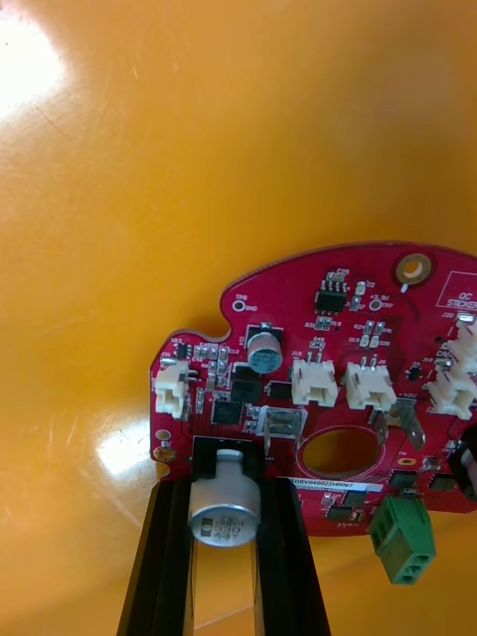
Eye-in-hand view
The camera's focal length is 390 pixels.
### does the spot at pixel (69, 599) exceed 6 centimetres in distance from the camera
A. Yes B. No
A

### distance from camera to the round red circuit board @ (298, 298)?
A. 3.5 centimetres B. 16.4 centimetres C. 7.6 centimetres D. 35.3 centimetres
C

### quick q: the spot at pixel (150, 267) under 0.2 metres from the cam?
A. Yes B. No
A

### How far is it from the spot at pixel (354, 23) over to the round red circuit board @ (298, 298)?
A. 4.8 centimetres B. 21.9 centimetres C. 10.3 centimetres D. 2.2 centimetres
A

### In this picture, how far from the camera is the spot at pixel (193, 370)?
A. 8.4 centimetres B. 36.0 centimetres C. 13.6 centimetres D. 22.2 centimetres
A

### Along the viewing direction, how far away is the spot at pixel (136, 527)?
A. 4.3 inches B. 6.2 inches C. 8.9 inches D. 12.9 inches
A

